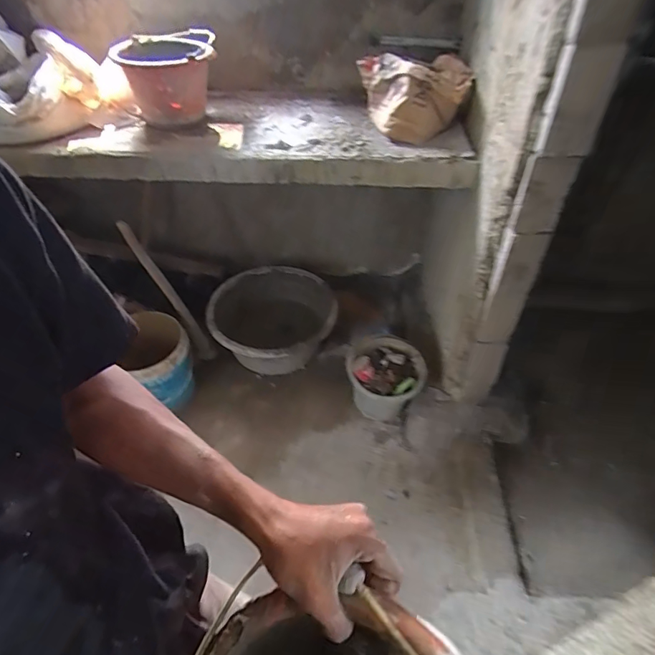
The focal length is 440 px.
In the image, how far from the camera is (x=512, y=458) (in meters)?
1.474

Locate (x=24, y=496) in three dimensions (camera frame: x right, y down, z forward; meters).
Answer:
(-0.149, 0.084, 0.217)

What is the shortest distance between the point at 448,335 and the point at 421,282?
0.616 meters

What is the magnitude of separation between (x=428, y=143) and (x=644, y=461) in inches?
47.00

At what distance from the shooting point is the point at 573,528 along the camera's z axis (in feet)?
4.327

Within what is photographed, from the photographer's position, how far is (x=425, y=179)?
1204 millimetres

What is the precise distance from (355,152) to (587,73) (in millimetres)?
553

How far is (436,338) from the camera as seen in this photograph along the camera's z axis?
1577 mm

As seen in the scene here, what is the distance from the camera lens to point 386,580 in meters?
0.332

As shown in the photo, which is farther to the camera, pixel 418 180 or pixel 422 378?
pixel 422 378

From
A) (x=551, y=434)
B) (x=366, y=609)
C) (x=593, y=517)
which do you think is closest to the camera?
(x=366, y=609)

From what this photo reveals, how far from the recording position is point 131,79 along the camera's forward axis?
116.9 centimetres

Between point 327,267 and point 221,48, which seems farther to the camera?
point 327,267

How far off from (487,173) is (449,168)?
0.105 m

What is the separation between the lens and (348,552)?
0.333 meters

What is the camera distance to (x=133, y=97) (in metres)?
1.204

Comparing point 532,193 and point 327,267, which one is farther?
point 327,267

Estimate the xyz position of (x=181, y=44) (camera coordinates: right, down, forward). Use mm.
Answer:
(-403, -780, 1213)

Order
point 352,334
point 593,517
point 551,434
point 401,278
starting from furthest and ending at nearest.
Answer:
point 401,278 → point 352,334 → point 551,434 → point 593,517

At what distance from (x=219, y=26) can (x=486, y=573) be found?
5.834ft

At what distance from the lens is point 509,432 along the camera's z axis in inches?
58.17

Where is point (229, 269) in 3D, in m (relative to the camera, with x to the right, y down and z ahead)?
(-0.421, -0.248, 1.890)

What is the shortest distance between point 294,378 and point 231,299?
419mm
